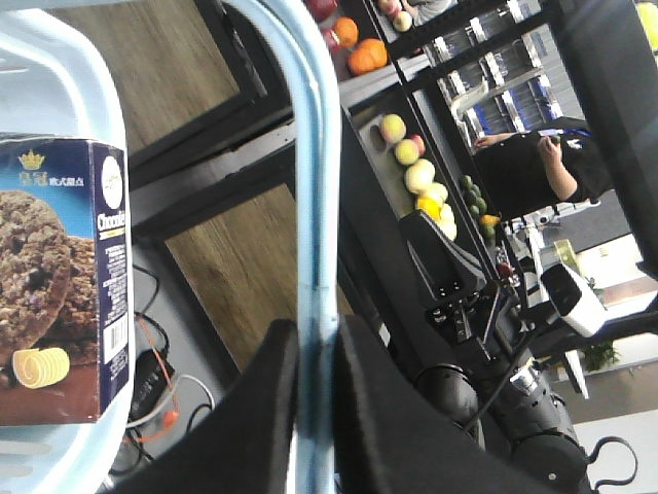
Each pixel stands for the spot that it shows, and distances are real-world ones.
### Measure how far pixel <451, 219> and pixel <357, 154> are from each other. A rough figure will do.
approx 56 cm

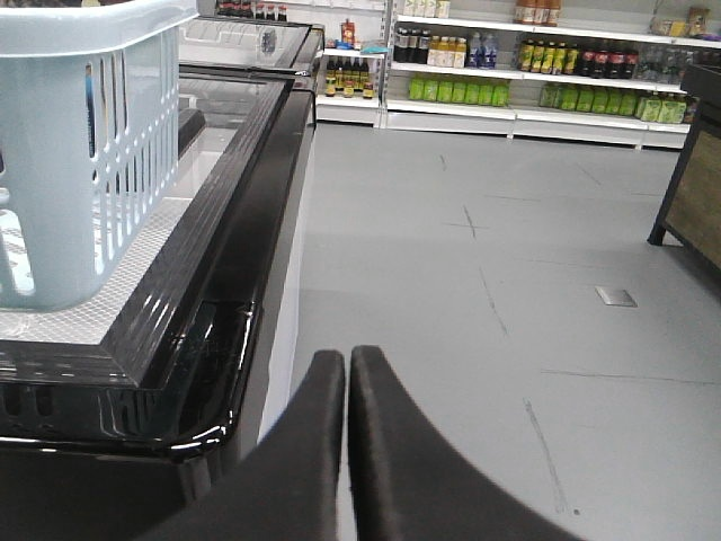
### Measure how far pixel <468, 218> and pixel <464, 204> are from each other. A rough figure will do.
approx 16 cm

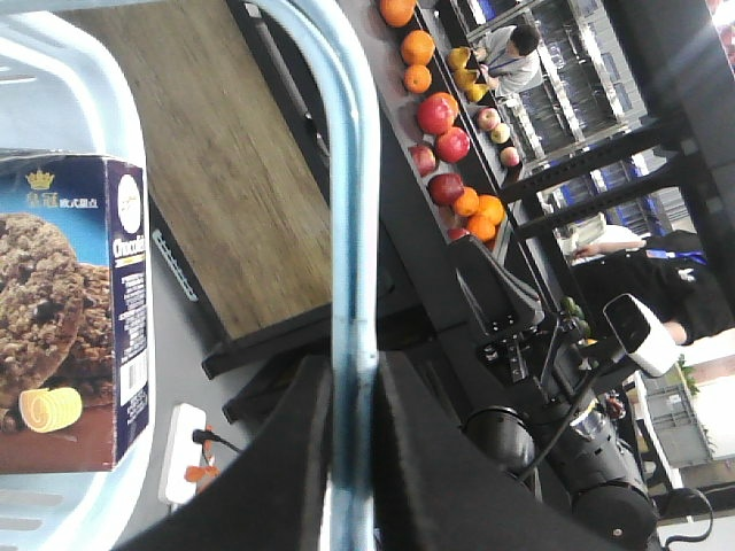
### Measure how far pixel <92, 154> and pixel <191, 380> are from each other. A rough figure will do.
approx 128 cm

